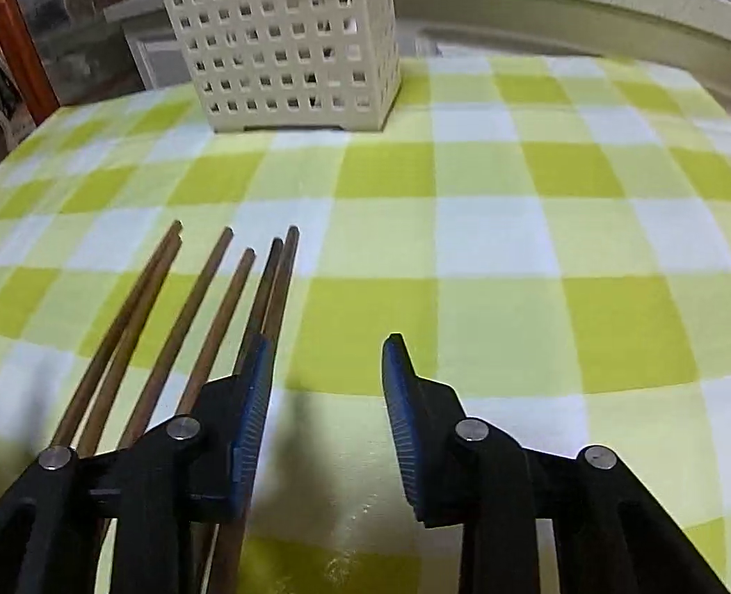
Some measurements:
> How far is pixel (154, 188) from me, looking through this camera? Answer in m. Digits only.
0.269
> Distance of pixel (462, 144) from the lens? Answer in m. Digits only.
0.255
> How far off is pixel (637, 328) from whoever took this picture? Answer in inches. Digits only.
6.2
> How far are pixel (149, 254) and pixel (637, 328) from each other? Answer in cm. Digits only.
25.1
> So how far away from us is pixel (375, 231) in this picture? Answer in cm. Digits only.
21.3
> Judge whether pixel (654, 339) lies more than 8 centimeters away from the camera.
yes
